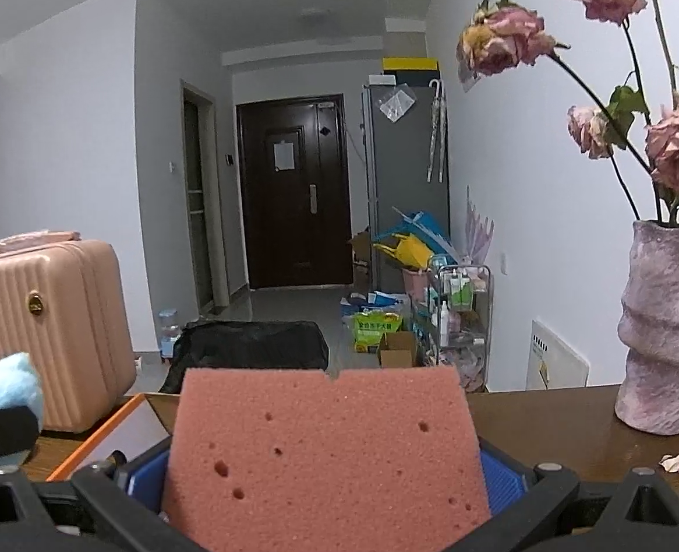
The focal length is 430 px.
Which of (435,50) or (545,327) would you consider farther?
(435,50)

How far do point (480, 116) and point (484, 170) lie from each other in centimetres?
27.8

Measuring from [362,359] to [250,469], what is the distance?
2.60 meters

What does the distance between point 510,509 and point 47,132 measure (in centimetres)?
336.1

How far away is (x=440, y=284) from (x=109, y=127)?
227.5cm

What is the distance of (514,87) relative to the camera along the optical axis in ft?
4.76

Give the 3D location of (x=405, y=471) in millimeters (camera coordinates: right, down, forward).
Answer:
(19, 54, 111)

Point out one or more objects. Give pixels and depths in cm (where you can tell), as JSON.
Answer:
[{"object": "cluttered wire cart", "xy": [459, 314]}, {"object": "brown table", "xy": [586, 442], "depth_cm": 40.1}, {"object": "pink sponge", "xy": [325, 459], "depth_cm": 11.2}]

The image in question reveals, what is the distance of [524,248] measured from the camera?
1.51 m

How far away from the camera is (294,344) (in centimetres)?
123.4

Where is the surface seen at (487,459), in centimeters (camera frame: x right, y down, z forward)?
(4.3, 5.1, 11.1)

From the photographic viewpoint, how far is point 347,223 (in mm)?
4779

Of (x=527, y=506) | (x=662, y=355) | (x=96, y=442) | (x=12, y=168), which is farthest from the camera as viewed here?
(x=12, y=168)

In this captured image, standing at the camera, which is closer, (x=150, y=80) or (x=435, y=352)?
(x=435, y=352)

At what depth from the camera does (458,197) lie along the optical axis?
8.579 feet

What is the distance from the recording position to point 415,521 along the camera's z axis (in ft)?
0.33

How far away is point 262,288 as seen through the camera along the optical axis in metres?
4.97

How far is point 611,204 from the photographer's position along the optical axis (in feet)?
2.89
